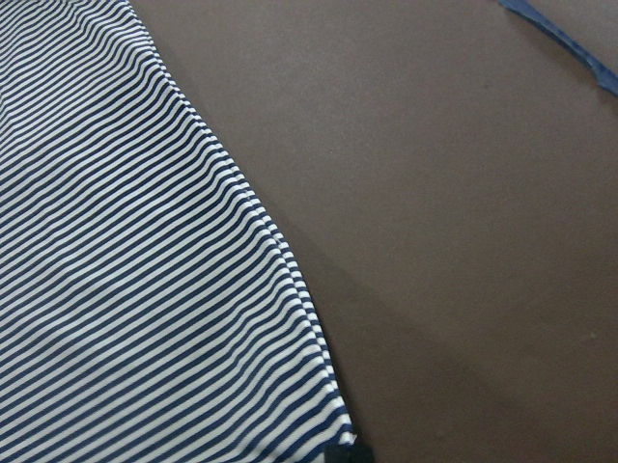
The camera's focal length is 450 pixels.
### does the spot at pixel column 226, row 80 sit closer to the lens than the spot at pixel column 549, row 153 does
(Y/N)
N

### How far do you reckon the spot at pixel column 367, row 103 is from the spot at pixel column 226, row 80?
roughly 8.9 cm

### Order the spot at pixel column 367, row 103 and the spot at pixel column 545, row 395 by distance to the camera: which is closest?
the spot at pixel column 545, row 395

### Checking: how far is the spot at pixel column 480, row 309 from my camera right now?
roughly 20.2 cm

